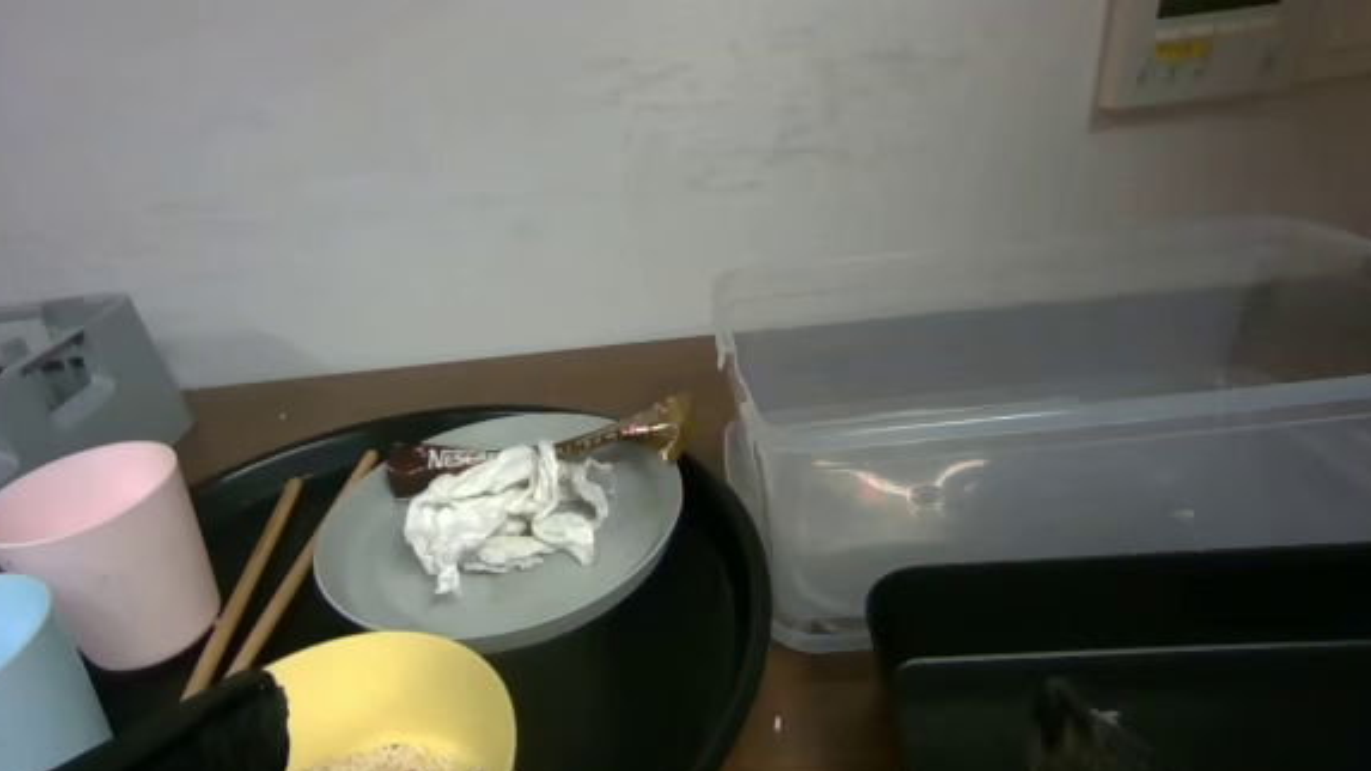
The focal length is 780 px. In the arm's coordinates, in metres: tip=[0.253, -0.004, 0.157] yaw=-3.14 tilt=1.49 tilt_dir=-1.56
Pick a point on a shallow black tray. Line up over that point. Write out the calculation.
Shallow black tray: pixel (1137, 647)
Where the gripper would land: below the image
Offset right in the image ≈ 0.173 m
Offset up in the image ≈ 0.159 m
Image right, in the arm's axes = (cos(yaw), sin(yaw)) = (cos(-3.14), sin(-3.14)) = (-1.000, -0.002)
Image up, in the arm's axes = (-sin(yaw), cos(yaw)) = (0.002, -1.000)
Move = offset right · image right + offset up · image up = 0.173 · (-1.000, -0.002) + 0.159 · (0.002, -1.000) = (-0.173, -0.159) m
Goal = tip + move = (0.253, -0.004) + (-0.173, -0.159) = (0.080, -0.163) m
Length of the move = √((-0.173)² + (-0.159)²) = 0.235 m
Lined up before moving (within 0.02 m)? 0.235 ≥ 0.02, so no
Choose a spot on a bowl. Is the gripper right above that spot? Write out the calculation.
Bowl: pixel (410, 705)
Where the gripper would land: below the image
Offset right in the image ≈ -0.106 m
Offset up in the image ≈ 0.132 m
Image right, in the arm's axes = (cos(yaw), sin(yaw)) = (cos(-3.14), sin(-3.14)) = (-1.000, -0.002)
Image up, in the arm's axes = (-sin(yaw), cos(yaw)) = (0.002, -1.000)
Move = offset right · image right + offset up · image up = -0.106 · (-1.000, -0.002) + 0.132 · (0.002, -1.000) = (0.106, -0.132) m
Goal = tip + move = (0.253, -0.004) + (0.106, -0.132) = (0.359, -0.136) m
Length of the move = √(0.106² + (-0.132)²) = 0.169 m
Lined up (within 0.02 m)? 0.169 ≥ 0.02, so no
